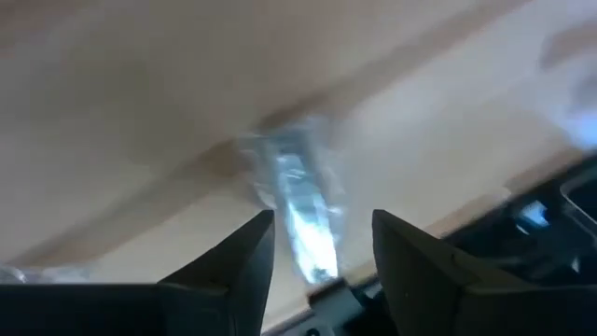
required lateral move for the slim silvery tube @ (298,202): Left.
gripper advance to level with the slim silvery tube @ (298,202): 1 centimetre.
